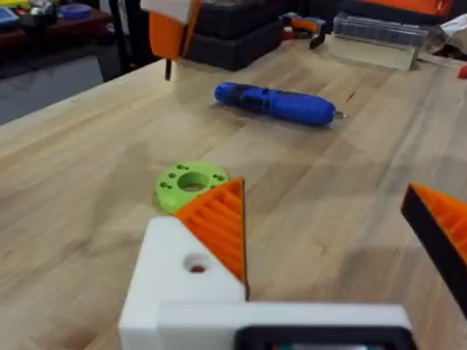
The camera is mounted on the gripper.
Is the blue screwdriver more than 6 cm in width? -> No
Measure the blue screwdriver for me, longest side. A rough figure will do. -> Around 22 cm long.
